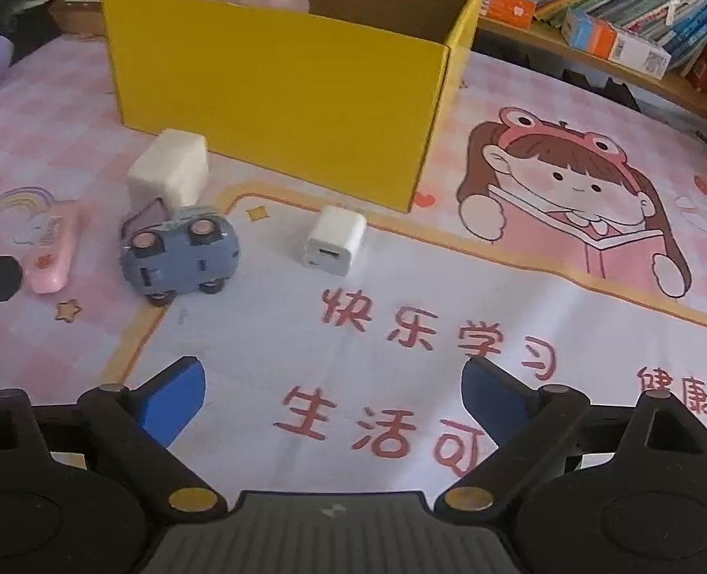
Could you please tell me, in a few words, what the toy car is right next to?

A cream-white block

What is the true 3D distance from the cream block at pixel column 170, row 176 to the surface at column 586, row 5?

~57 centimeters.

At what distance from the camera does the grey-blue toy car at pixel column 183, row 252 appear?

~22 centimeters.

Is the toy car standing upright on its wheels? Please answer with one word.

No

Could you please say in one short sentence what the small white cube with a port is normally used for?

It is used to charge electronic devices from a wall socket.

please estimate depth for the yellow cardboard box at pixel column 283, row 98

~26 centimeters.

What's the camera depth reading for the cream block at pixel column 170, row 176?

~24 centimeters.

